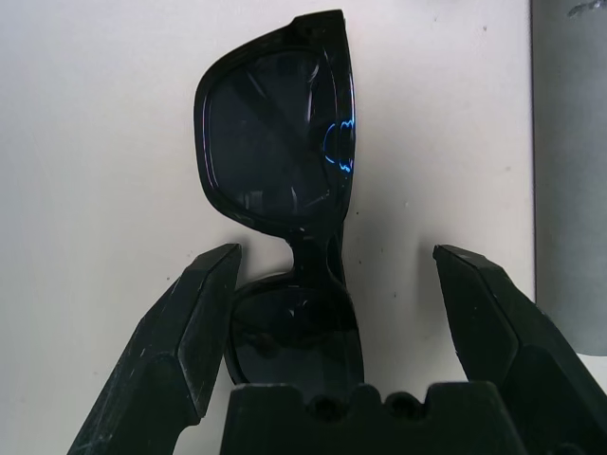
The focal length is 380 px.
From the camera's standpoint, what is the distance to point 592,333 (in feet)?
0.456

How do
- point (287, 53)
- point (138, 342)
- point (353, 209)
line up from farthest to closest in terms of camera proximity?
point (353, 209) > point (287, 53) > point (138, 342)

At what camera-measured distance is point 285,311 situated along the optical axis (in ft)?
0.427

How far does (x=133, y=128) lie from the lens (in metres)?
0.120

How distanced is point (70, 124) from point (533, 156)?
6.45 inches

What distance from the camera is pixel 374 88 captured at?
0.414 feet

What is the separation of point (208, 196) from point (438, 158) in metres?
0.083

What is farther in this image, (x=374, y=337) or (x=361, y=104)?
(x=374, y=337)

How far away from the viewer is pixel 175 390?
7.6cm

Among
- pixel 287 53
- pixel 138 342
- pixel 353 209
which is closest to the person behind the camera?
pixel 138 342

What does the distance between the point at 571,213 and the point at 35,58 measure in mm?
188

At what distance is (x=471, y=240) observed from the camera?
14.6 cm

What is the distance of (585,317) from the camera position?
0.140m

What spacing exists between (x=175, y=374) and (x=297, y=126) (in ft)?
0.258

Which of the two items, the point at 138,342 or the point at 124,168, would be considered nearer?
the point at 138,342

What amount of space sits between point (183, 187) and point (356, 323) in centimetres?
7.6

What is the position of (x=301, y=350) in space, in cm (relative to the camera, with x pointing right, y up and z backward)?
(0.1, -4.4, -13.2)

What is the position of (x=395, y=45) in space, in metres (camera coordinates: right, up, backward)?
(0.032, 0.061, -0.123)

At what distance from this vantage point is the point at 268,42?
0.116 meters

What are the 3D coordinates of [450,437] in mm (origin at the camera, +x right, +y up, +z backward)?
(22, -30, -53)

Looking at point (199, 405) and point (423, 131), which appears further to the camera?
point (423, 131)

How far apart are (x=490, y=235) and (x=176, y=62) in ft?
0.427

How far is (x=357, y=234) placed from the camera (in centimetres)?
14.0
